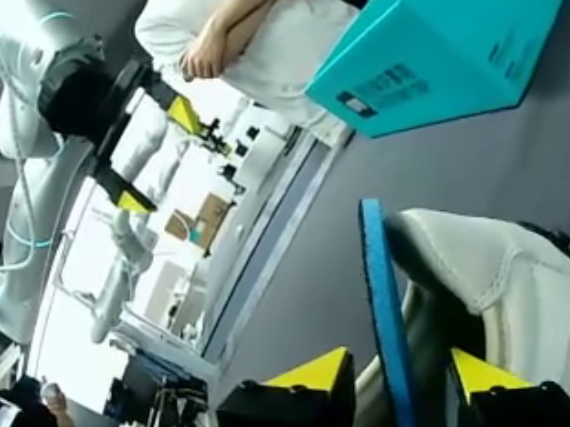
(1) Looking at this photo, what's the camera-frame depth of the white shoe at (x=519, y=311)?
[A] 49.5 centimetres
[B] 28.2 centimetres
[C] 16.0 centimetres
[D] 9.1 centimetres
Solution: D
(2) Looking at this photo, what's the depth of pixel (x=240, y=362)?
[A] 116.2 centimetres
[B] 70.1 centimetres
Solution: B
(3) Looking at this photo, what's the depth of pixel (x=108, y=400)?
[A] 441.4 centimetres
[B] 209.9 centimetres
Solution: A
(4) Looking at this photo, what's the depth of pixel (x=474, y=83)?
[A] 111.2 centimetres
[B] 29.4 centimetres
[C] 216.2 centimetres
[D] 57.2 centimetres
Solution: B
